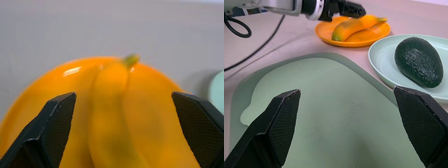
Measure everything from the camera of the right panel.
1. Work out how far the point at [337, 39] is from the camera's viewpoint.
The point at [337, 39] is at a depth of 332 millimeters.
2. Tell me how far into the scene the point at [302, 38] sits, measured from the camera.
From the viewpoint of this photo, the point at [302, 38] is 386 millimeters away.
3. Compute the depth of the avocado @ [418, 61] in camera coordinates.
Along the camera's viewing axis, the avocado @ [418, 61] is 210 millimeters out.
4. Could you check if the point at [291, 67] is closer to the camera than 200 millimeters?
no
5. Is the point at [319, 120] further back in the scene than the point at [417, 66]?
no
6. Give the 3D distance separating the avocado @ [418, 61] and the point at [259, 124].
A string stretched from the avocado @ [418, 61] to the point at [259, 124] would measure 226 millimeters.
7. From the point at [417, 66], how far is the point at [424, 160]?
Straight-line distance, the point at [417, 66] to the point at [424, 160]: 175 millimeters.
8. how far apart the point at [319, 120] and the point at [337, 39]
The distance from the point at [319, 120] to the point at [337, 39] is 218 millimeters.
